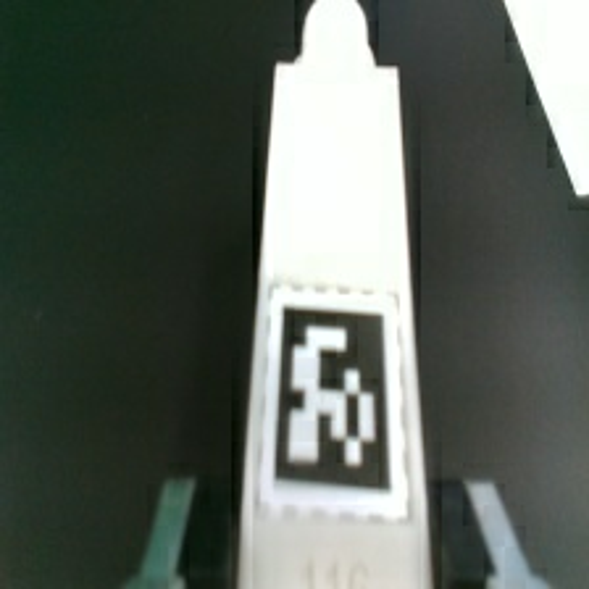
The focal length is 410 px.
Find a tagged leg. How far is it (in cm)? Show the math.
Position in the image: (337, 290)
Opposite edges: (259, 294), (411, 294)
Span in pixels = 411 - 259 = 152 px
Real span ~ 3.0 cm
Distance from the camera = focal length * real span / span in pixels = 410 * 3.0 / 152 = 8.1 cm
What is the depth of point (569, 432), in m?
0.103
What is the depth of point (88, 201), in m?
0.132
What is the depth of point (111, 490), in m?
0.101
